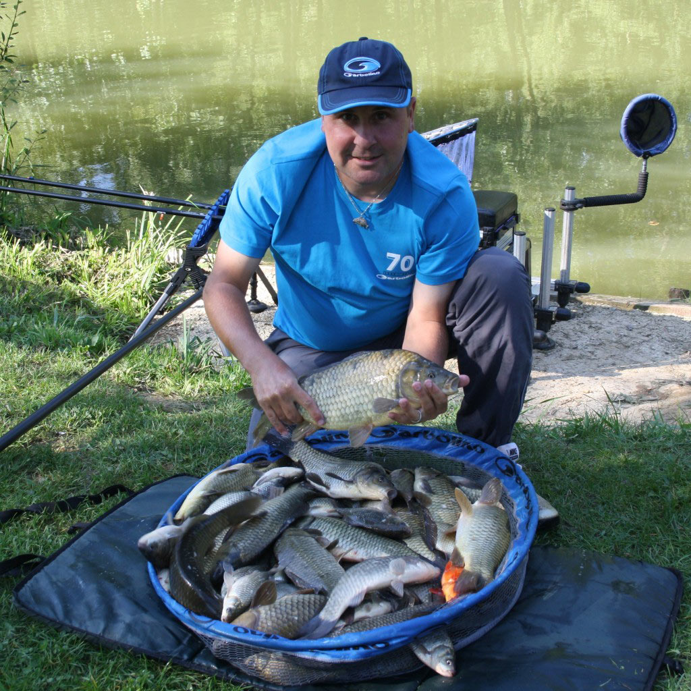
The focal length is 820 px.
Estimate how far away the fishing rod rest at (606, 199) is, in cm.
356.8
